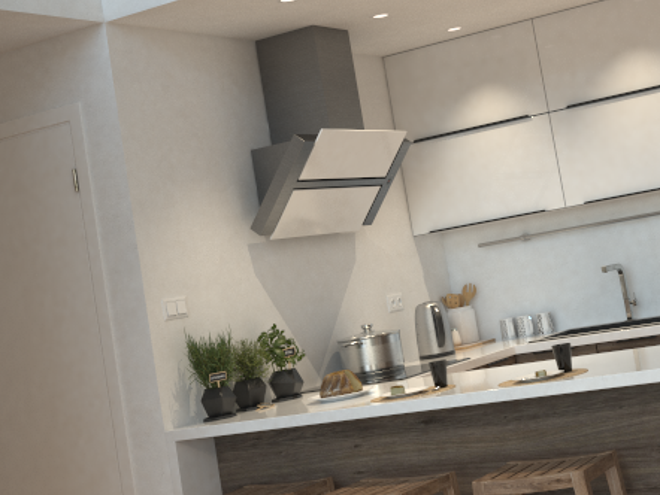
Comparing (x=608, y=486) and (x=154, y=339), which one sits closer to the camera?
(x=608, y=486)

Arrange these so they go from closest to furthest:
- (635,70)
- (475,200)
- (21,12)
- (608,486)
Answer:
(608,486) < (21,12) < (635,70) < (475,200)

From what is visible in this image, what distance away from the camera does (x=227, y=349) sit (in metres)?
5.20

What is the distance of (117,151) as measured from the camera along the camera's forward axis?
5.10 meters

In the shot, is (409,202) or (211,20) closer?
(211,20)

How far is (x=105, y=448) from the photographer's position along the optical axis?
17.1 ft

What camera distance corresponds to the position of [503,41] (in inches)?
255

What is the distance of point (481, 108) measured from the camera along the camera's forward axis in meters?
6.56

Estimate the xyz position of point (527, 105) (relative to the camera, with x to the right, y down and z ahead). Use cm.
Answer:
(97, -70, 642)

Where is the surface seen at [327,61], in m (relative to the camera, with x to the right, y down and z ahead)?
(-0.01, -0.81, 5.79)

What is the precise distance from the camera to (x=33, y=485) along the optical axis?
5412 millimetres

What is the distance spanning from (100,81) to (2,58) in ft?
1.70

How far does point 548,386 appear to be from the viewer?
166 inches

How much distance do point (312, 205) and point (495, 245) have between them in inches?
58.5

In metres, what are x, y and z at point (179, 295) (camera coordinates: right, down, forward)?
(-0.57, 0.18, 5.23)

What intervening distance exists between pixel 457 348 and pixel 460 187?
81 cm

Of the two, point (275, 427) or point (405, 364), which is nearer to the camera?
point (275, 427)

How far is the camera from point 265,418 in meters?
4.82

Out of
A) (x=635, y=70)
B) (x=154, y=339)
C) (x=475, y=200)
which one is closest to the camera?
(x=154, y=339)

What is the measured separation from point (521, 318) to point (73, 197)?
8.35 ft

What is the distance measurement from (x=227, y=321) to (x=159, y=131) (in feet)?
2.67

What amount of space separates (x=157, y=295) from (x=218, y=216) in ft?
1.72

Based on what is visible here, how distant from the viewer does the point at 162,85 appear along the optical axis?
17.5 feet
